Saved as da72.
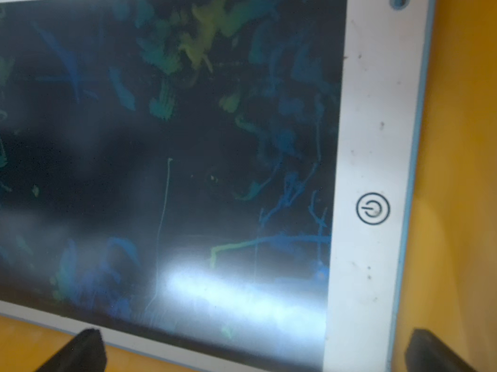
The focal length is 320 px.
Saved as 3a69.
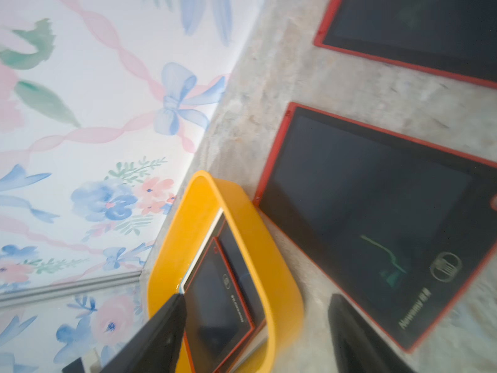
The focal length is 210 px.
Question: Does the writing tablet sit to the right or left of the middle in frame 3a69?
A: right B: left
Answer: A

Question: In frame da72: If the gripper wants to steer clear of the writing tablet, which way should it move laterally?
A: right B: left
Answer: A

